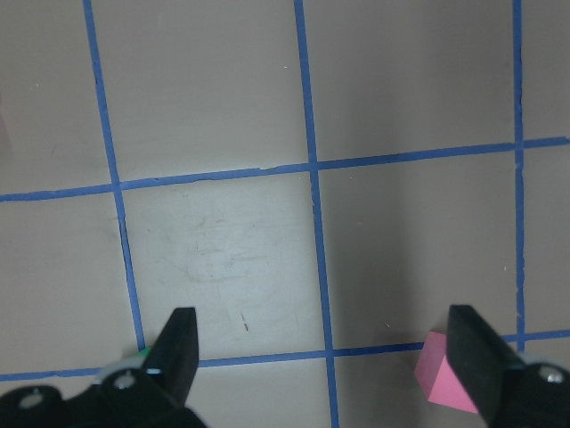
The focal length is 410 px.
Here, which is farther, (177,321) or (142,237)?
(142,237)

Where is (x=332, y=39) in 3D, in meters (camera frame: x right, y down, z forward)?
(0.052, -0.201, 0.472)

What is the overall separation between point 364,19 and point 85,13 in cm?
32.0

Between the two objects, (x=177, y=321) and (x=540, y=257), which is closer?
(x=177, y=321)

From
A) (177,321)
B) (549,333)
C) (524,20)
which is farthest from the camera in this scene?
(549,333)

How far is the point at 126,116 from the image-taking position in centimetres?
48.7

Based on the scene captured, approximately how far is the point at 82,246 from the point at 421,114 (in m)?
0.44

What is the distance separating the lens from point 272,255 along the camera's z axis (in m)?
0.50

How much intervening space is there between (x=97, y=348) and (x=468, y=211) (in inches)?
19.06

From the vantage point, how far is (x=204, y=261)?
504 millimetres

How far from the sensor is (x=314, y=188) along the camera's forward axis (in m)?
0.49

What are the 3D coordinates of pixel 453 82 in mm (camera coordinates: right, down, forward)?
(192, -153, 475)

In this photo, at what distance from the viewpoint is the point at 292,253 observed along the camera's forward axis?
500 millimetres

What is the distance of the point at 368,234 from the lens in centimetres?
49.5

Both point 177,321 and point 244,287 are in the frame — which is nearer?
point 177,321

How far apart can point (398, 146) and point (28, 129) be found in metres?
0.44

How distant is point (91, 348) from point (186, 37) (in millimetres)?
395

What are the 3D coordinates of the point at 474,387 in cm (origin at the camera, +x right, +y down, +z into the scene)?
(5.7, 5.2, 12.5)

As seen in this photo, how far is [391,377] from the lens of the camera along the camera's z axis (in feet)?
1.68

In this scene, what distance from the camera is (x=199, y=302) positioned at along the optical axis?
0.51m

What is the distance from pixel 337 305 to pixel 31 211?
39.1 cm

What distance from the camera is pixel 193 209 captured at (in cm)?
49.8

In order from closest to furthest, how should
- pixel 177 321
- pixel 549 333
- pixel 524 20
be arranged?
pixel 177 321, pixel 524 20, pixel 549 333
